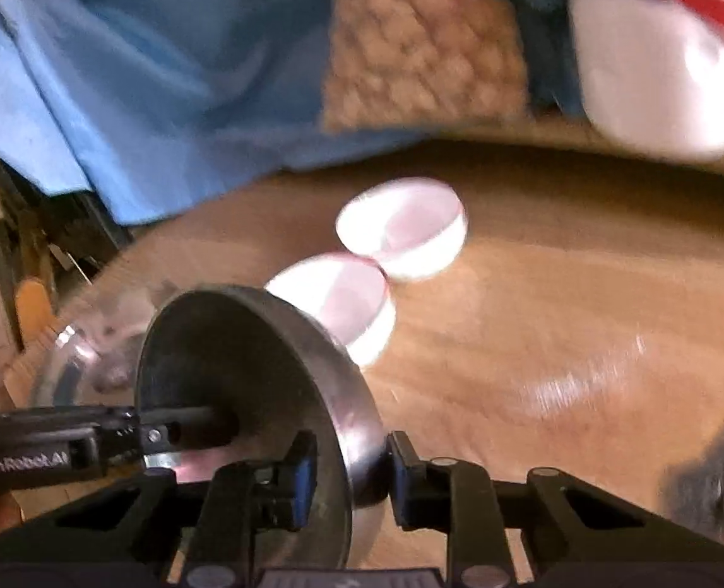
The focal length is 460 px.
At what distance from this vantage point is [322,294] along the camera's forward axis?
29.7cm

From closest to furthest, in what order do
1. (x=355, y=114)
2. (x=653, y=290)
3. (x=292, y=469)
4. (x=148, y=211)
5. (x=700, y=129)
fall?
1. (x=292, y=469)
2. (x=700, y=129)
3. (x=653, y=290)
4. (x=355, y=114)
5. (x=148, y=211)

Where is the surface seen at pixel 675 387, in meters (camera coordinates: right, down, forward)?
(0.160, 0.044, 0.194)

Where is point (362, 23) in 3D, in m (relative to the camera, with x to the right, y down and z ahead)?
(0.001, -0.197, 0.297)

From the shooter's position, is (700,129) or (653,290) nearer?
(700,129)

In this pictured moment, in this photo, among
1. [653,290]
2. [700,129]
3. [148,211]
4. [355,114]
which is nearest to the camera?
[700,129]

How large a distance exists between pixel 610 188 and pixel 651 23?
169 millimetres

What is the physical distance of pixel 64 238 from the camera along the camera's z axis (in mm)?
773

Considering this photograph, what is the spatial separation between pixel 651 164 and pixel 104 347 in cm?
49.7

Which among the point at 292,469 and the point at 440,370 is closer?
the point at 292,469

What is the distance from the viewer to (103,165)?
0.454m

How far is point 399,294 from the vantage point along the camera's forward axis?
1.014 ft

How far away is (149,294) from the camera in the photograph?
0.349 meters

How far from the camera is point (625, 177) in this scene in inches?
13.24

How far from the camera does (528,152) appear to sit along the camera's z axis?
40.5 cm

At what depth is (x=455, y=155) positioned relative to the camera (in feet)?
1.429

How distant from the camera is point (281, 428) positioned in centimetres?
17.1

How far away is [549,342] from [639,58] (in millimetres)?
171

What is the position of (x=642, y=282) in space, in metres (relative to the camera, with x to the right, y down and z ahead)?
(0.174, -0.010, 0.251)

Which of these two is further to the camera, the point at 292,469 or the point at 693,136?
the point at 693,136

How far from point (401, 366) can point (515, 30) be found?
0.243m

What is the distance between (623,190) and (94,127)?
1.731 feet

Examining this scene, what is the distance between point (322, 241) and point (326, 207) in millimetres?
56
